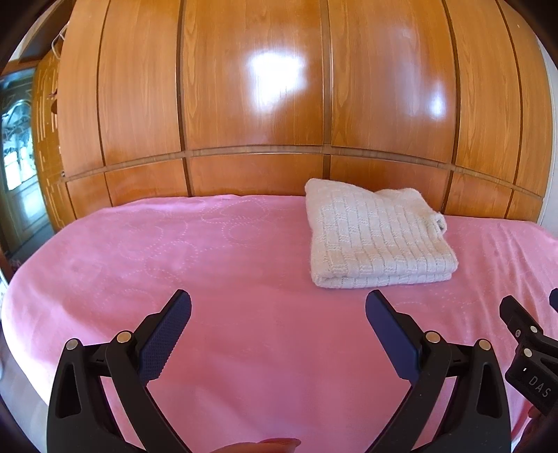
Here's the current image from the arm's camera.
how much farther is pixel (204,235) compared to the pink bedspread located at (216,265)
2.9 inches
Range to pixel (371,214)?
11.9 inches
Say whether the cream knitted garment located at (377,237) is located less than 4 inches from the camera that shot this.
Nope
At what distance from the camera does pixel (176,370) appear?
6.7 inches
